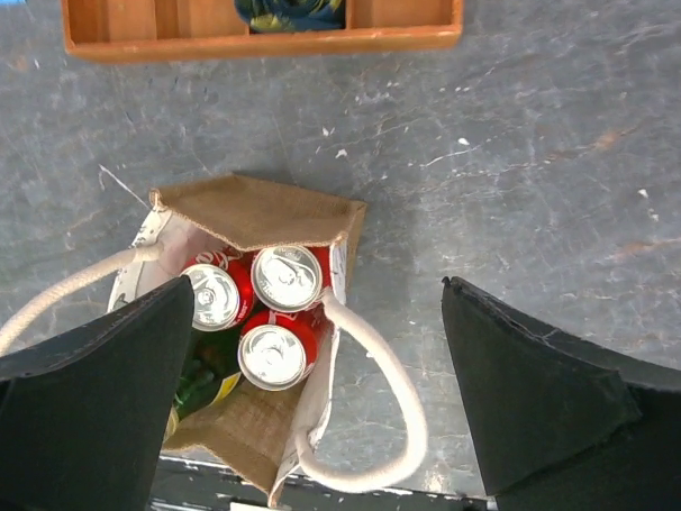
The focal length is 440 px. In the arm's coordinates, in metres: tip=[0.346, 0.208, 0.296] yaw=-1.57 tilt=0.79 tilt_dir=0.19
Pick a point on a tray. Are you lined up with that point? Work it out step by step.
Tray: at (123, 16)
Going straight down, the gripper lands at: (370, 227)
Gap right in the picture ≈ -0.242 m
Gap up in the picture ≈ 0.202 m
Picture right, in the arm's axes = (cos(yaw), sin(yaw)) = (cos(-1.57), sin(-1.57)) = (0.001, -1.000)
Picture up, in the arm's axes = (-sin(yaw), cos(yaw)) = (1.000, 0.001)
Move = gap right × picture right + gap up × picture up = -0.242 × (0.001, -1.000) + 0.202 × (1.000, 0.001) = (0.202, 0.242) m
New position = tip + move = (0.346, 0.208) + (0.202, 0.242) = (0.548, 0.450) m
Length of the move = √(0.202² + 0.242²) = 0.315 m
Lined up (within 0.02 m)? 0.315 ≥ 0.02, so no
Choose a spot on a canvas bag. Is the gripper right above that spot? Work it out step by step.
Canvas bag: at (265, 432)
Going straight down, the gripper lands at: (370, 227)
Gap right in the picture ≈ -0.078 m
Gap up in the picture ≈ -0.167 m
Picture right, in the arm's axes = (cos(yaw), sin(yaw)) = (cos(-1.57), sin(-1.57)) = (0.001, -1.000)
Picture up, in the arm's axes = (-sin(yaw), cos(yaw)) = (1.000, 0.001)
Move = gap right × picture right + gap up × picture up = -0.078 × (0.001, -1.000) + (-0.167) × (1.000, 0.001) = (-0.167, 0.078) m
New position = tip + move = (0.346, 0.208) + (-0.167, 0.078) = (0.179, 0.286) m
Length of the move = √((-0.167)² + 0.078²) = 0.184 m
Lined up (within 0.02 m)? 0.184 ≥ 0.02, so no
